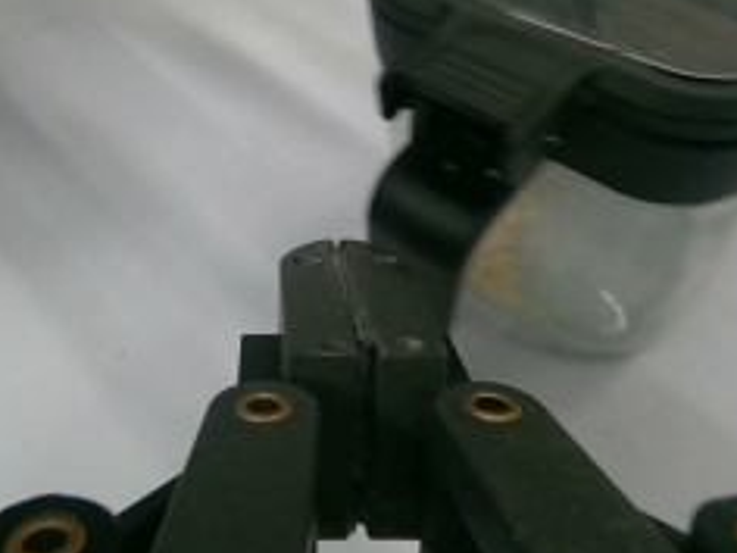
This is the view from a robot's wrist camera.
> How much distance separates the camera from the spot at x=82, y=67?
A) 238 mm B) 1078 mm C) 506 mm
A
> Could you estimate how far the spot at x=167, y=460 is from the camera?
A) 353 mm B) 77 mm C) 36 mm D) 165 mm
D
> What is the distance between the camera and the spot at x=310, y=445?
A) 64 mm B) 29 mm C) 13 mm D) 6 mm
A
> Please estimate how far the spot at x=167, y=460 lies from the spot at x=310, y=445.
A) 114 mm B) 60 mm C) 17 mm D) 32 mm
A
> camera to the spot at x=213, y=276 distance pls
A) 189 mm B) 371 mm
A
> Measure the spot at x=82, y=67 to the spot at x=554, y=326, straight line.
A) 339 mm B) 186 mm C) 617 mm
B
